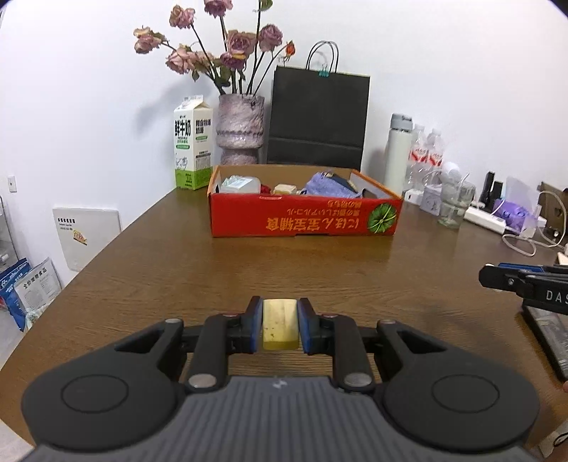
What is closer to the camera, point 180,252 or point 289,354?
point 289,354

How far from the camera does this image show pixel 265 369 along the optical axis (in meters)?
0.20

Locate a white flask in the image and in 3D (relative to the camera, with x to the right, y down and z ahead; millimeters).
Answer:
[398,152], at (305, -221, 618)

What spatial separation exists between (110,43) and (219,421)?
108.4cm

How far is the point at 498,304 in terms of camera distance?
0.28 meters

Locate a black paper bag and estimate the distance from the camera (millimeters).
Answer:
(317, 120), 635 millimeters

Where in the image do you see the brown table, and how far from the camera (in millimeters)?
[177, 256], 347 millimeters

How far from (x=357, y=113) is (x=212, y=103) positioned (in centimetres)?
42.7

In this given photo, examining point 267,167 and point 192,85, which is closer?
point 267,167

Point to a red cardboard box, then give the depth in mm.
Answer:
(305, 216), 408 mm

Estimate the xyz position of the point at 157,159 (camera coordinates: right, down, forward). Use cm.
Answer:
(-41.5, -26.3, 79.5)

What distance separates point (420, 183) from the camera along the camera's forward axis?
0.74 m

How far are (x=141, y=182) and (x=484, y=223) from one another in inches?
42.73

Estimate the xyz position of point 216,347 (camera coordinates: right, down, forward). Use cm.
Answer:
(-2.0, 3.3, 7.4)

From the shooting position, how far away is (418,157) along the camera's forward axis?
71.0cm

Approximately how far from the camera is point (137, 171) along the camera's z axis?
81.4 cm

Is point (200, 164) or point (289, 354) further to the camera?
point (200, 164)

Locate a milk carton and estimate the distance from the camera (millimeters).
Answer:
(192,143), 567 millimeters

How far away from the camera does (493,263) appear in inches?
15.16

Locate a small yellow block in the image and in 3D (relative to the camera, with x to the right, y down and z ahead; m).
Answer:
[280, 323], at (0.000, 0.044, 0.131)

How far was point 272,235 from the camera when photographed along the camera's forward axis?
41.4 centimetres

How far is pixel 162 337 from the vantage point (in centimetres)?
7.8

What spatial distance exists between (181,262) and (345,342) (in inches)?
11.77
